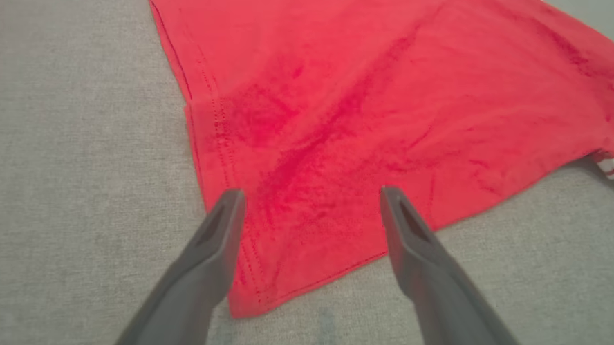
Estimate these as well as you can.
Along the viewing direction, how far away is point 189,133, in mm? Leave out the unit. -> 196
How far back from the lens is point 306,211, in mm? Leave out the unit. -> 187
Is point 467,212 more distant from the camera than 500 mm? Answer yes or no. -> no
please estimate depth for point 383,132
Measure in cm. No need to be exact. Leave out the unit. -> 22
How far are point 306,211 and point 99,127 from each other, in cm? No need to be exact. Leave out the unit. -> 13
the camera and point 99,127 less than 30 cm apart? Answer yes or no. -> yes
